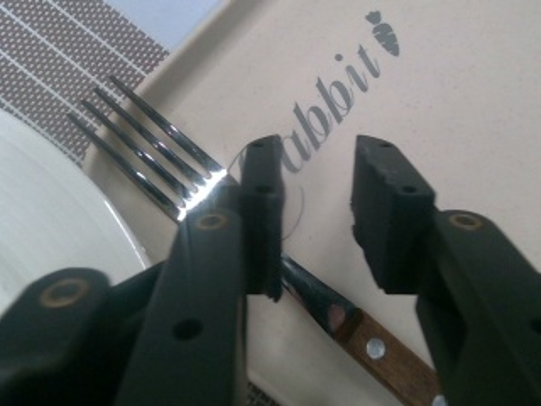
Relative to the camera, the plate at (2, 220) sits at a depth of 4 inches.
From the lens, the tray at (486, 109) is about 5 inches away.
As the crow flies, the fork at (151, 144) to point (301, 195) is 2 inches.
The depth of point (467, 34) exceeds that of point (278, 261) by 2 inches.
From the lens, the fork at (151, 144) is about 5 inches away.
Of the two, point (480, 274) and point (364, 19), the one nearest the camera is point (480, 274).
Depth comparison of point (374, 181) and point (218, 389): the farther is point (374, 181).
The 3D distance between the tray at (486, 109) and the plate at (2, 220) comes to 6 inches.
